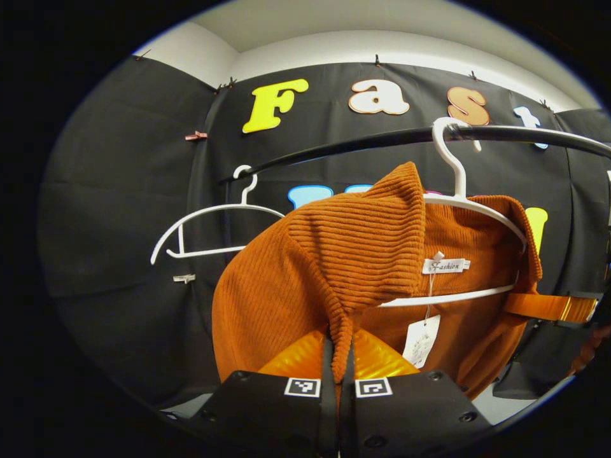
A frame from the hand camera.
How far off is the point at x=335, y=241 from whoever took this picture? About 114 mm.
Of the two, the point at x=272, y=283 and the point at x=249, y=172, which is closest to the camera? The point at x=272, y=283.
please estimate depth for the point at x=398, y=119 About 602 mm.
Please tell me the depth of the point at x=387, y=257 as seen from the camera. About 104 mm.
